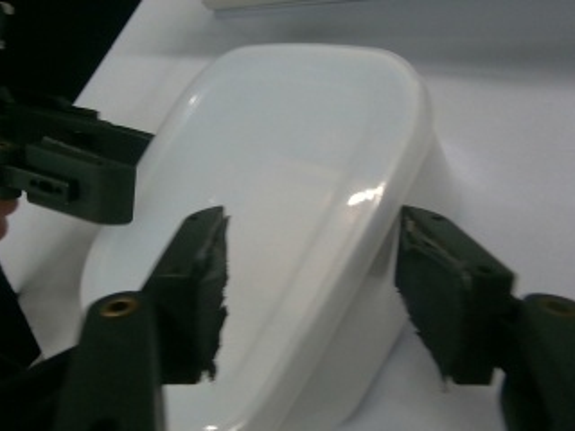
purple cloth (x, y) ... Not visible
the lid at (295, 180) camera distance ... 9.8 centimetres
